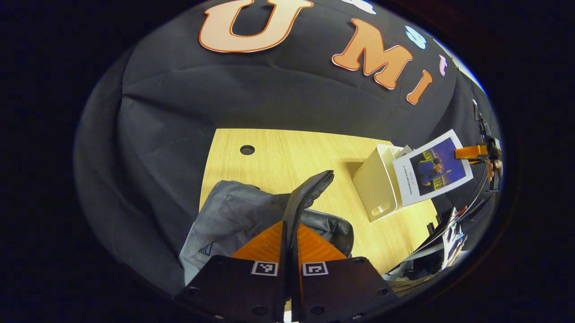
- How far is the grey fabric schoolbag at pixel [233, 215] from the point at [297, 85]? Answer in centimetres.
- Looks like 53.5 cm.
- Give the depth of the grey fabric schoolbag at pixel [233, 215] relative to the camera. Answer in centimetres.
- I'd estimate 32.6 cm.
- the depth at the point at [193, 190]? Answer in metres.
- Around 0.704 m.
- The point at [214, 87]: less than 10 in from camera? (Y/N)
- N.
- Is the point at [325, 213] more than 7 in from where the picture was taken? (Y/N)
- Y.
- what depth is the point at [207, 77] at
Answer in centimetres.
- About 35.6 cm from the camera.
